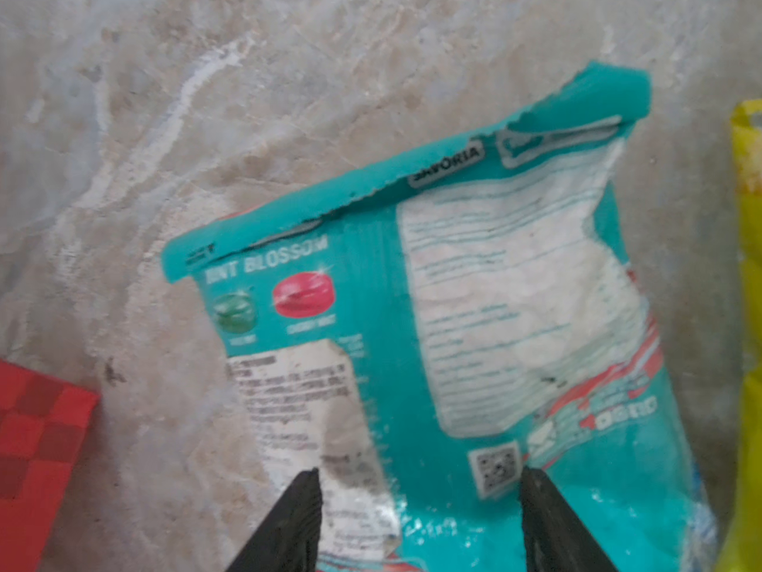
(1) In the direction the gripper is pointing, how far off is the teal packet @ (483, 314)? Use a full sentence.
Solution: Only counting the approach direction, the teal packet @ (483, 314) is forward of the fingertip plane by 1.2 cm.
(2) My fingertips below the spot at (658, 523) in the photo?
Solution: No.
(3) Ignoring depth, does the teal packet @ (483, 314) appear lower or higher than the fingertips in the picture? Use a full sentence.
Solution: The teal packet @ (483, 314) is higher in the picture.
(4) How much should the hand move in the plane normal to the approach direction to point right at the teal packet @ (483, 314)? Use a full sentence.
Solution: For the TCP to aim directly at the teal packet @ (483, 314), the required in-plane correction is 1.3 cm to the right and 3.8 cm up.
